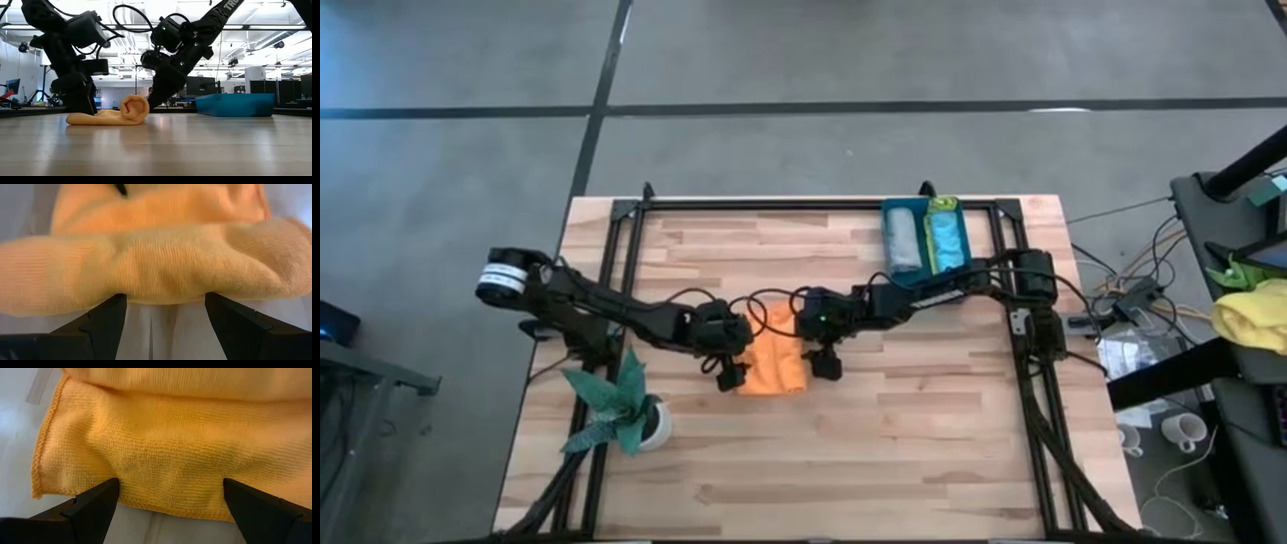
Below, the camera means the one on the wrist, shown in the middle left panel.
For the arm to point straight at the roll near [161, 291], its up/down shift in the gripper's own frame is 0.7 centimetres up.
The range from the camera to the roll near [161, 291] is 10.6 centimetres.
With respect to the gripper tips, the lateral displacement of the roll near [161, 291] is 0.7 centimetres to the left.
